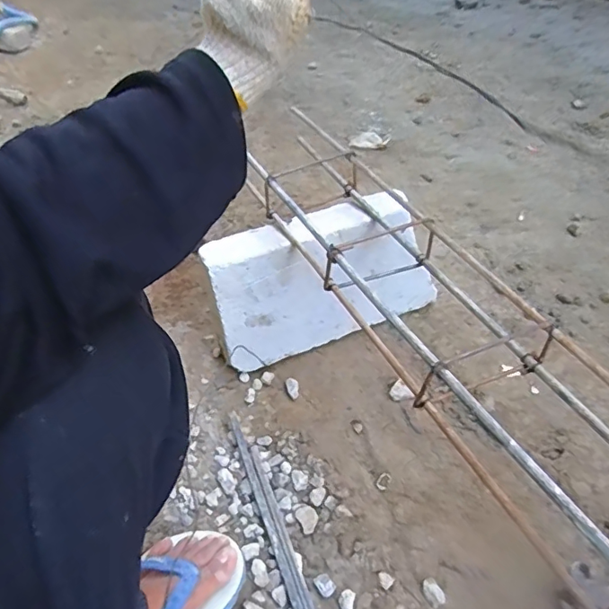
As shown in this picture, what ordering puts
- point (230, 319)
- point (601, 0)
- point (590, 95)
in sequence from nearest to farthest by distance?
point (230, 319)
point (590, 95)
point (601, 0)

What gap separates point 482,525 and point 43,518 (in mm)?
510

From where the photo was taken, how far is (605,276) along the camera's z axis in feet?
3.004

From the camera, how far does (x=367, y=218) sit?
0.722m

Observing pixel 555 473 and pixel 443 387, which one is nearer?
pixel 555 473

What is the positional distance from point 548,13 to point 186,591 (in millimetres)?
2263

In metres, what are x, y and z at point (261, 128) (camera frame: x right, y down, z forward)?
(-0.123, -0.505, 1.465)

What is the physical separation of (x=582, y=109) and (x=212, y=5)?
4.589ft

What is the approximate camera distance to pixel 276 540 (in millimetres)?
591

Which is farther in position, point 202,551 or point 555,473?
point 555,473

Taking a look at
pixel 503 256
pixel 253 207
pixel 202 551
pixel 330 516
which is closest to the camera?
pixel 202 551

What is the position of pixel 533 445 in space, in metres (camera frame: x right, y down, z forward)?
(0.304, 0.187, 0.675)

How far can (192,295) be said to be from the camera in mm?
944

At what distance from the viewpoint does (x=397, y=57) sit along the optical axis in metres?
1.718

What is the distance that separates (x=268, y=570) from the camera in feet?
1.882

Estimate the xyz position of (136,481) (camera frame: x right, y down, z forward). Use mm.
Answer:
(-115, 121, 348)

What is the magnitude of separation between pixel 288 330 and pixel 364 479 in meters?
0.239

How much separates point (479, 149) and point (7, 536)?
1.238m

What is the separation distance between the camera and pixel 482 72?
155.8 cm

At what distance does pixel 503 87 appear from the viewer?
4.867 ft

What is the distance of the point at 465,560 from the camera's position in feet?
1.931

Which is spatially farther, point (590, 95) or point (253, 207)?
point (590, 95)

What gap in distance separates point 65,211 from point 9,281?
46mm
